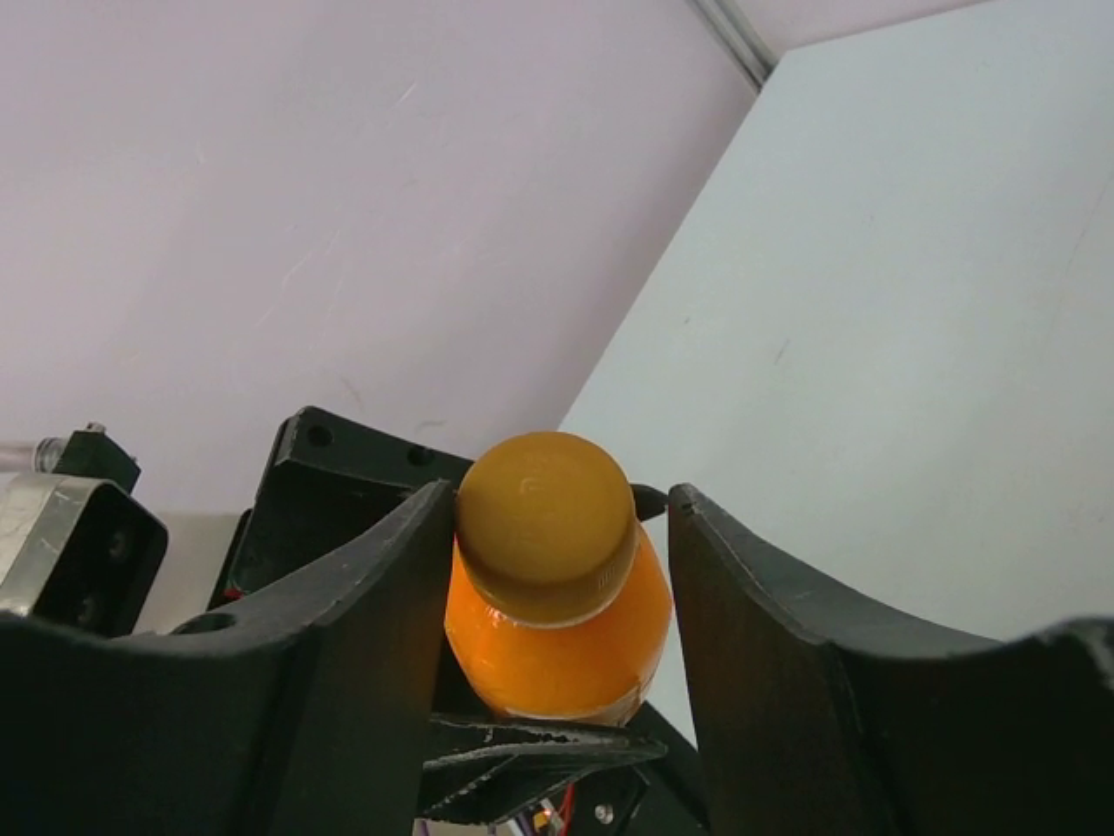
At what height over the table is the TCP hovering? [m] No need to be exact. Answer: Around 0.36 meters
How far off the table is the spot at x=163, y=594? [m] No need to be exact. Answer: Around 0.40 meters
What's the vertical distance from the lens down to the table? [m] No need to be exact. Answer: Around 0.45 meters
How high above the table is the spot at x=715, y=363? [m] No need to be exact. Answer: Around 0.00 meters
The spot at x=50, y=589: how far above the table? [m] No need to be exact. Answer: Around 0.43 meters
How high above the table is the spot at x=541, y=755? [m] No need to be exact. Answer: Around 0.31 meters
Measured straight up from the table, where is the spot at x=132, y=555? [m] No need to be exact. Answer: Around 0.41 meters
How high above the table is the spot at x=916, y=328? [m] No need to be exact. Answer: Around 0.00 meters
